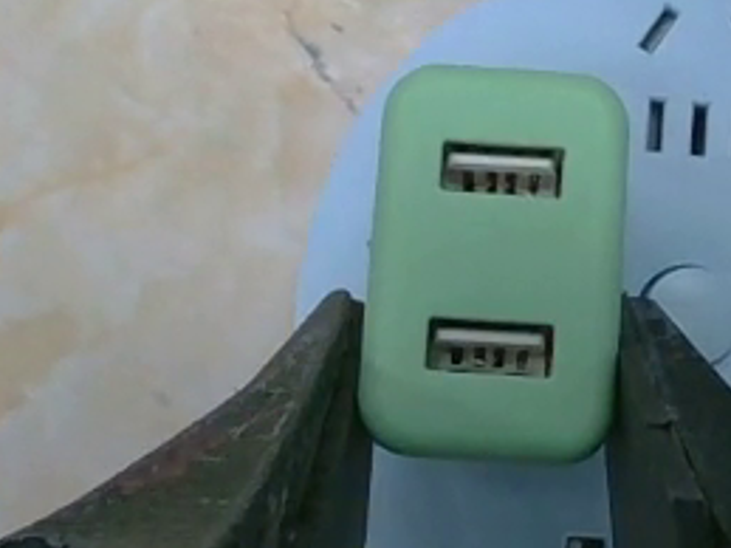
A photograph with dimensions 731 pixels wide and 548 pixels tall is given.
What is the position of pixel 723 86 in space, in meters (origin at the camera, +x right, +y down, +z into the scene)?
(0.052, -0.027, 0.169)

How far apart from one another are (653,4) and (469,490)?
74mm

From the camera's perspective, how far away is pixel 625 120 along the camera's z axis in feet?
0.400

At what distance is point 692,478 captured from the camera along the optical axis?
92mm

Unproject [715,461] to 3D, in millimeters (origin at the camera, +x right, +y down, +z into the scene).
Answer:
(28, 15, 94)

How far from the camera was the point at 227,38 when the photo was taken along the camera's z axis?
20.4 cm

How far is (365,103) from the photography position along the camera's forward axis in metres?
0.203

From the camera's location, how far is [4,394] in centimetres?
20.7

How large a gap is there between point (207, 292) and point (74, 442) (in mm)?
32

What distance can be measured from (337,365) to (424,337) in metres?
0.010

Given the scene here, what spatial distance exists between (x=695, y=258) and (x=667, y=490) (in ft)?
0.250

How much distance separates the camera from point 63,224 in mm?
206

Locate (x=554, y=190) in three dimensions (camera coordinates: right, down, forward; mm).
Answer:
(20, -8, 123)

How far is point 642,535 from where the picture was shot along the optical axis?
12.0 cm

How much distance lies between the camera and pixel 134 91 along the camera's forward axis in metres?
0.205

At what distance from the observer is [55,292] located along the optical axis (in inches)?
8.13
